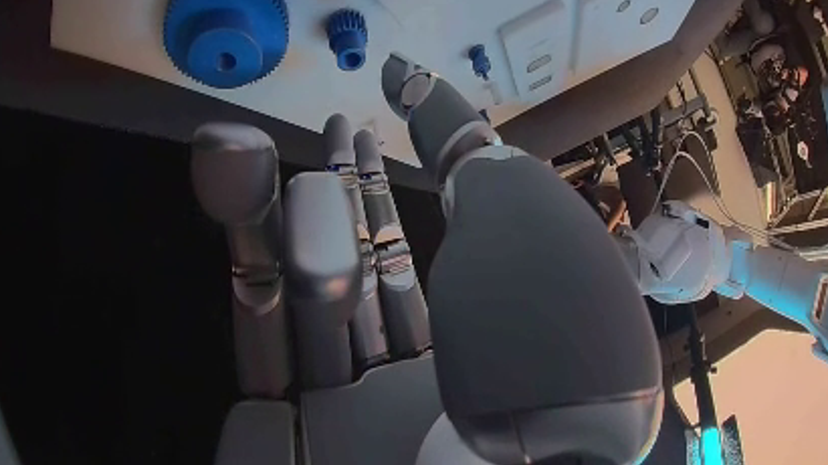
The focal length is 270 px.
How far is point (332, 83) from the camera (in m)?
0.17
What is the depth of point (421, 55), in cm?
18.0
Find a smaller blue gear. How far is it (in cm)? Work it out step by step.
Position in the image: (348, 35)
Edges: (346, 9), (346, 69)
Apparent size = 69 - 9 = 60 px
Real size: about 2.7 cm
Depth = focal length * real size / apparent size = 270 * 2.7 / 60 = 12.2 cm
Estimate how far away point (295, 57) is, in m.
0.14
